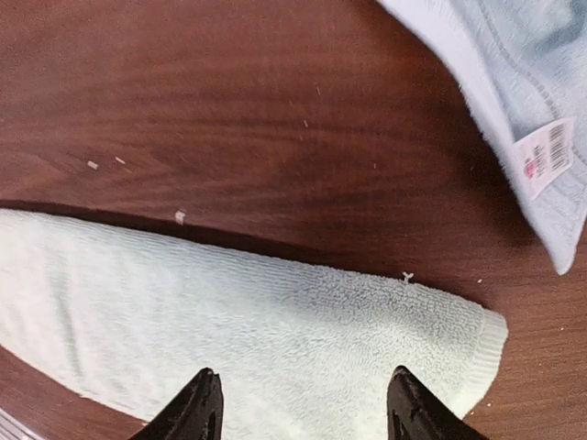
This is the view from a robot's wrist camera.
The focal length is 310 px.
* **estimated depth of the cloth near (515,54):** 0.113m
* **wrist frame vert delta from the gripper's centerline to the cloth near (515,54):** up 0.116m
* **L/R offset from the fingertips to the cloth near (515,54):** right 0.105m
